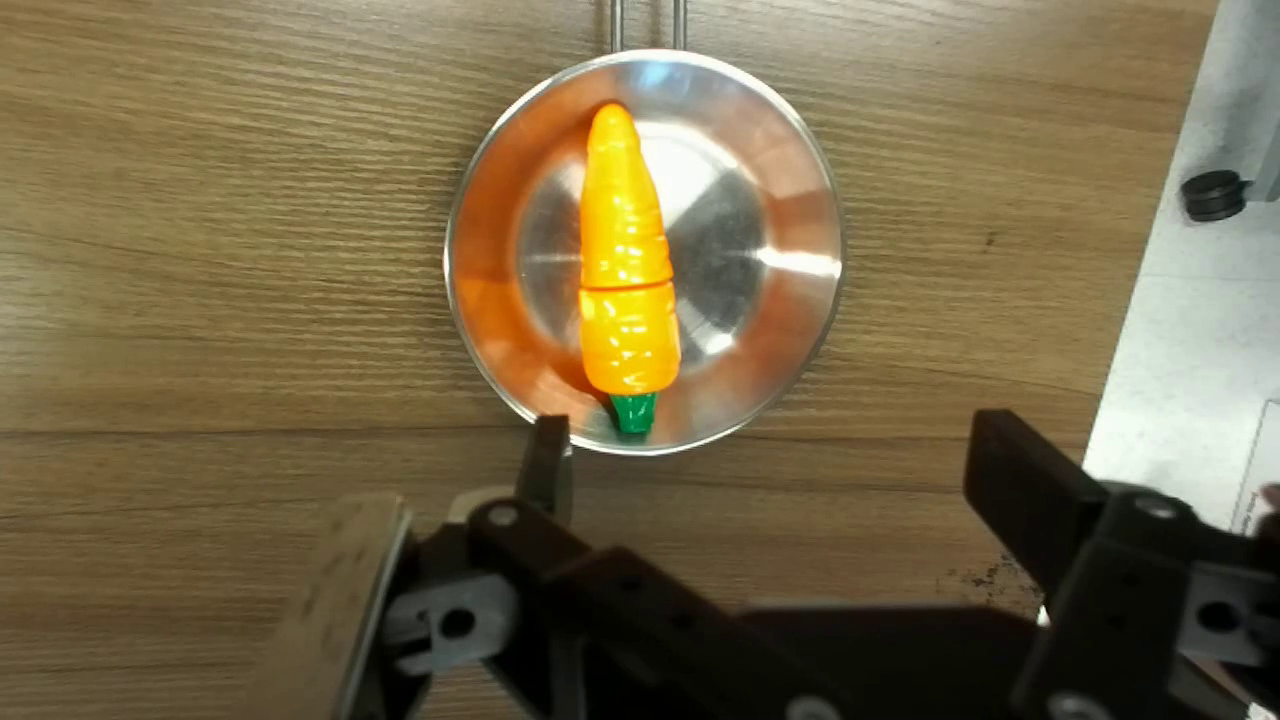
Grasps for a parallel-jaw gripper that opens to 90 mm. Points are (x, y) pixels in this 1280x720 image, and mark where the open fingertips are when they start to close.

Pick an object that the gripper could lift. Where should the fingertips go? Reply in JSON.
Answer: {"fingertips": [[438, 328], [681, 335]]}

